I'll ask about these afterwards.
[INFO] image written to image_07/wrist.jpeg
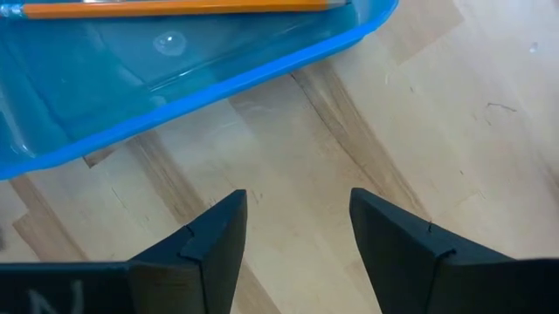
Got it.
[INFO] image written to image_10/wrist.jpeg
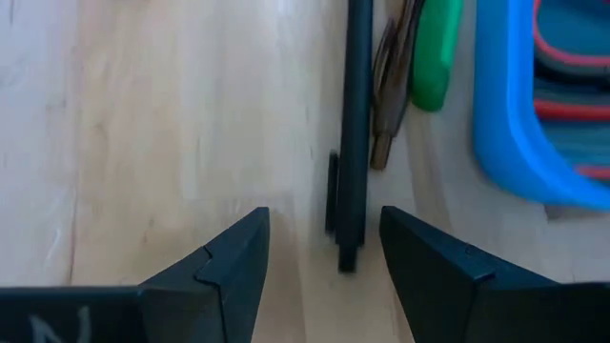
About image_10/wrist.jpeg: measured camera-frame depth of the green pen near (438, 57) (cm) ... 10.2
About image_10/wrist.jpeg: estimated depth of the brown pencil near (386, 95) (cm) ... 11.0
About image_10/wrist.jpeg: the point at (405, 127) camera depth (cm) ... 11.6
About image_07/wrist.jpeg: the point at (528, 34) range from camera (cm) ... 15.4
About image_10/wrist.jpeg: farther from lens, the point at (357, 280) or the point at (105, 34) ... point at (105, 34)
